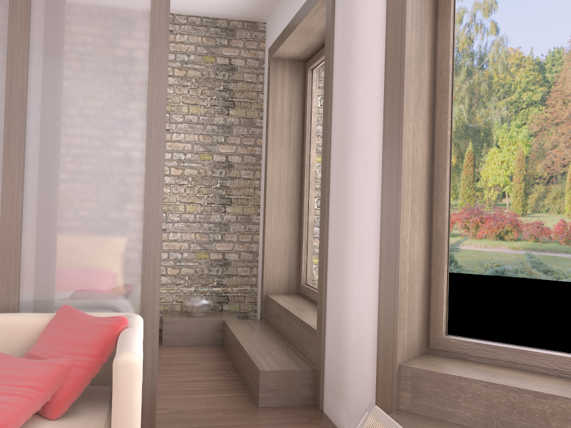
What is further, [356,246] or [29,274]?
[356,246]

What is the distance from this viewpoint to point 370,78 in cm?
333

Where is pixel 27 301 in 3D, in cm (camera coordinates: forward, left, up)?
(300, 131, -44)

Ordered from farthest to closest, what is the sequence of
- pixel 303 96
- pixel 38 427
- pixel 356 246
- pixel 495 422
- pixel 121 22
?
pixel 303 96 → pixel 356 246 → pixel 121 22 → pixel 495 422 → pixel 38 427

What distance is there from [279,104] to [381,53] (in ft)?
8.26

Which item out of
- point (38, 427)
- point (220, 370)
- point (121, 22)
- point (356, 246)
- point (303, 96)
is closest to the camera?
point (38, 427)

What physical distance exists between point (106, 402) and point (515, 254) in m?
2.18

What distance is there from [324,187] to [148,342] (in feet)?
4.91

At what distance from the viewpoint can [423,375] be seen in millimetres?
3116

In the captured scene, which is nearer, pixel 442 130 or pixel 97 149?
pixel 97 149

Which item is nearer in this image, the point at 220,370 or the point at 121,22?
the point at 121,22

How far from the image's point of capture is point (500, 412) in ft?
9.46

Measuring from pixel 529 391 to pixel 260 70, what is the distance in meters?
4.29

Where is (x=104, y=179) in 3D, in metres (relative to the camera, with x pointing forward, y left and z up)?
(3.08, 0.94, 0.18)

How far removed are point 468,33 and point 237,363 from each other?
9.78 ft

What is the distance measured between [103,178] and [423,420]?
6.74ft

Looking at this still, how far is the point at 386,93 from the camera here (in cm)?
323

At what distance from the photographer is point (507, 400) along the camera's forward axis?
9.40ft

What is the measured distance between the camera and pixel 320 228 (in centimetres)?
394

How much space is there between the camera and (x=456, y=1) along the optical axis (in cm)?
342

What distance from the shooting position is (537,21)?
3.15m

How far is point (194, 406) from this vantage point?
385 centimetres

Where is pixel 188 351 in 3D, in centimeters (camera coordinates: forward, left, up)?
(534, 87, -123)
